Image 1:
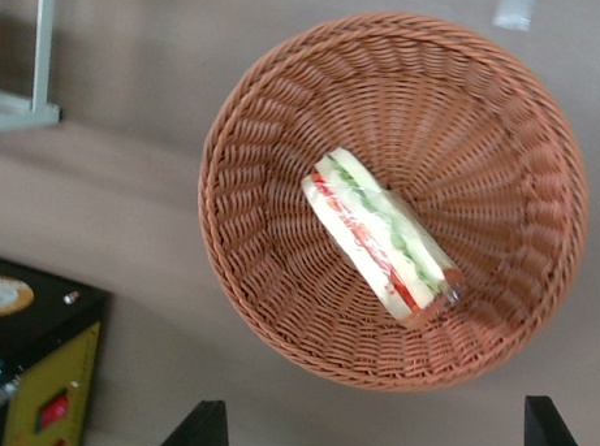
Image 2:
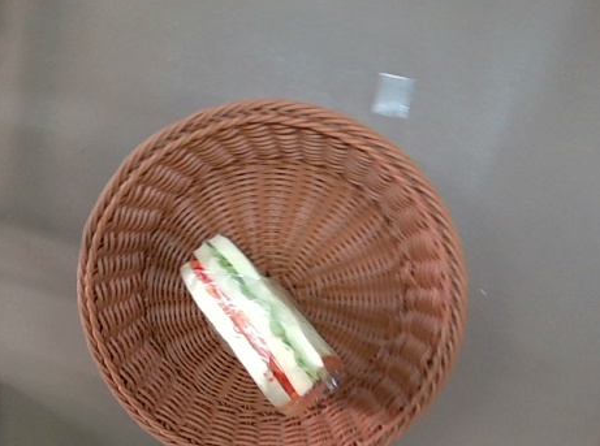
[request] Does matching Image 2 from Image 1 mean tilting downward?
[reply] no
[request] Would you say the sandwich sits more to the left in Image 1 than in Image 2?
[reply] no
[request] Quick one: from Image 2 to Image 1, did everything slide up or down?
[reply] up
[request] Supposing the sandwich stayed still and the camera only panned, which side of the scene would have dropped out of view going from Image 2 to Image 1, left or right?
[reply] right
